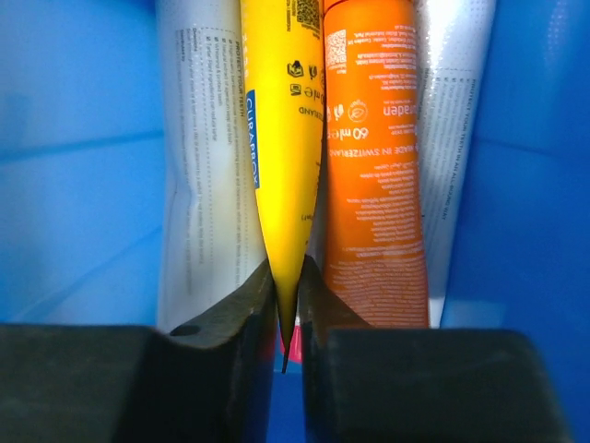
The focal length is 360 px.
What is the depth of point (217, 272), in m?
0.142
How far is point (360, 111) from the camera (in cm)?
11.5
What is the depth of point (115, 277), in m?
0.119
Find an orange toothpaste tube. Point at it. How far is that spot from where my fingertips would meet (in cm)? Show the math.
Where the fingertips would meet: at (288, 264), depth ≈ 14.9 cm
Orange toothpaste tube: at (373, 157), depth ≈ 11.9 cm
Ahead = object depth - fingertip depth = 11.9 - 14.9 = -3.0 cm
Right of the fingertips ≈ 2.9 cm
Down from the fingertips ≈ -3.9 cm
Straight-line distance = √(ahead² + right² + down²) = √((-3.0)² + 2.9² + (-3.9)²) = 5.7 cm
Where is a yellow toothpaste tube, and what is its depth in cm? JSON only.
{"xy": [281, 138], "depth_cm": 11.3}
